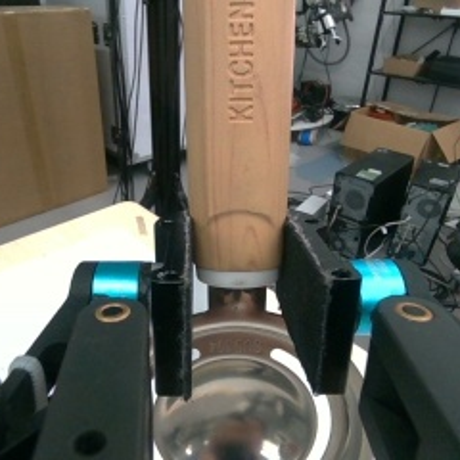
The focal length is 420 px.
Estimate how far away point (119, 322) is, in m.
0.063
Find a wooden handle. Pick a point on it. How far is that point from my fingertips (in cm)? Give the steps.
Where the fingertips would meet: at (226, 253), depth ≈ 11.2 cm
Wooden handle: at (240, 31), depth ≈ 8.7 cm
Ahead = object depth − fingertip depth = 8.7 − 11.2 = -2.5 cm
Right of the fingertips ≈ 0.1 cm
Down from the fingertips ≈ -4.8 cm
Total distance = √(ahead² + right² + down²) = √((-2.5)² + 0.1² + (-4.8)²) = 5.4 cm
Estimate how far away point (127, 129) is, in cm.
200.5
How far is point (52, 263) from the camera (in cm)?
62.6
